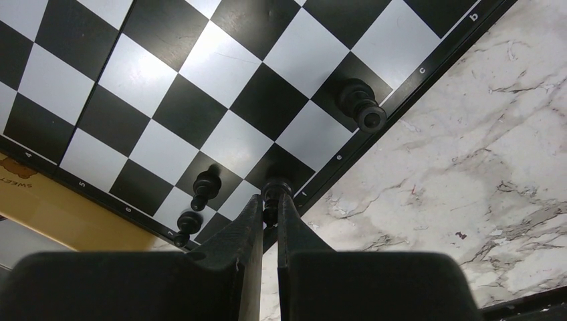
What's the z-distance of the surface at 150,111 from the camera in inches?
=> 6.3
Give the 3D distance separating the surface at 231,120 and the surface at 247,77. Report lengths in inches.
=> 1.0
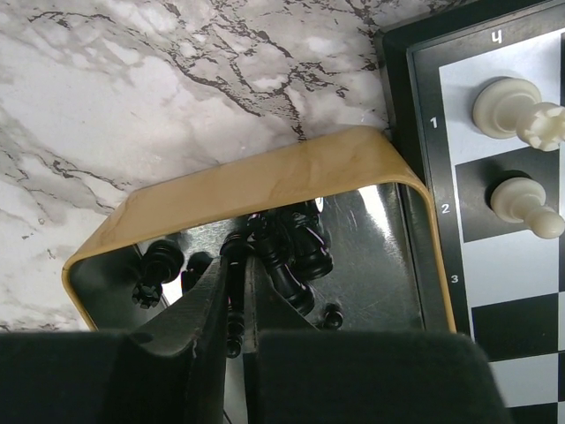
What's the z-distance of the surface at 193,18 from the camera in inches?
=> 5.1
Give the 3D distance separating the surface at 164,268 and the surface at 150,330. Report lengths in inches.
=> 3.3
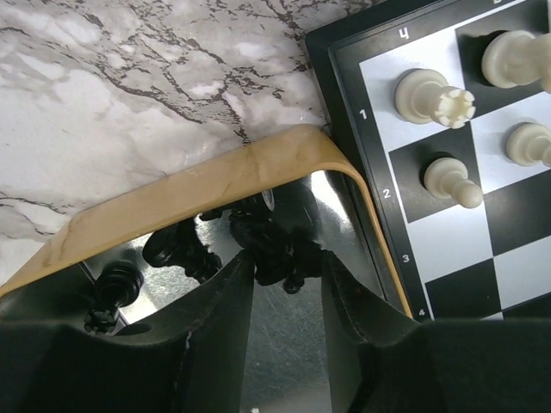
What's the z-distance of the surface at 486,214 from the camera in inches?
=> 5.7
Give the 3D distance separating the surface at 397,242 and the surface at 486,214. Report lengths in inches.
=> 1.5
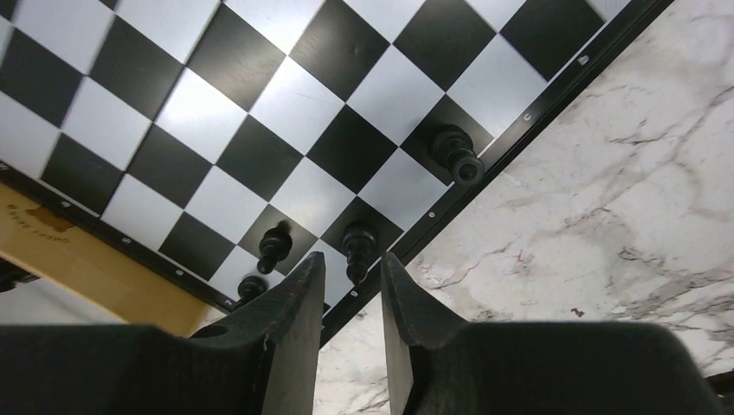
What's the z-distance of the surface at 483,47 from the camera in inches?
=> 6.2
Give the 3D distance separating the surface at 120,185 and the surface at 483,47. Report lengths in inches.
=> 7.2
